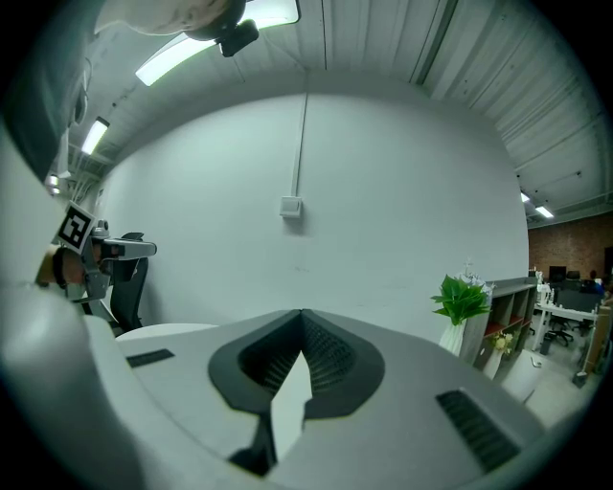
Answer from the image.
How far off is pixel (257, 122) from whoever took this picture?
Maybe 72.2 cm.
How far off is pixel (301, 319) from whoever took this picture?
Maybe 9.9 cm.
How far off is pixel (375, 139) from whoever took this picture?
Maybe 62.7 cm.
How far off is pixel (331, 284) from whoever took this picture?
Maybe 59.1 cm.
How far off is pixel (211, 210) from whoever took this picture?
Maybe 69.6 cm.
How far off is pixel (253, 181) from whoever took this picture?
Maybe 67.8 cm.
